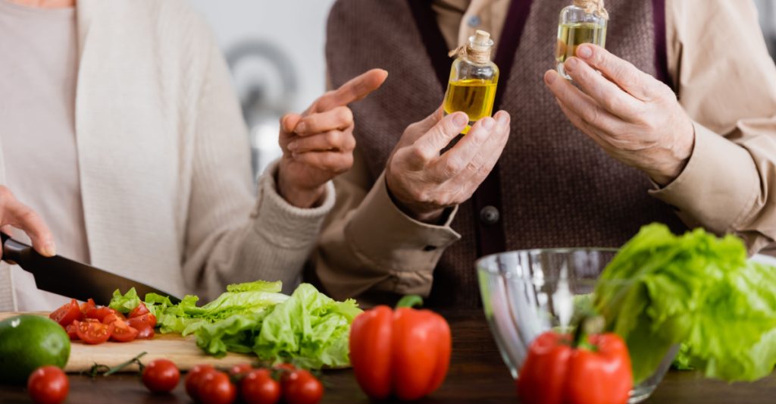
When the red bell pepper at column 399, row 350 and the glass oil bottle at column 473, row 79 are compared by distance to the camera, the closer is the red bell pepper.
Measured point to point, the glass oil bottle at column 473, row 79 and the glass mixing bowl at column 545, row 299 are 35 centimetres apart.
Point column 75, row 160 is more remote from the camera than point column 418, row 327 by 64 centimetres.
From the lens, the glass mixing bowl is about 107 centimetres away.
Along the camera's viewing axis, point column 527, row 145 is 162 centimetres out.
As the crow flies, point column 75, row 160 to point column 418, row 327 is 78 centimetres.
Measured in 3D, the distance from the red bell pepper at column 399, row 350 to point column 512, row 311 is 10 centimetres.
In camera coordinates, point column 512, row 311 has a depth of 108 centimetres.
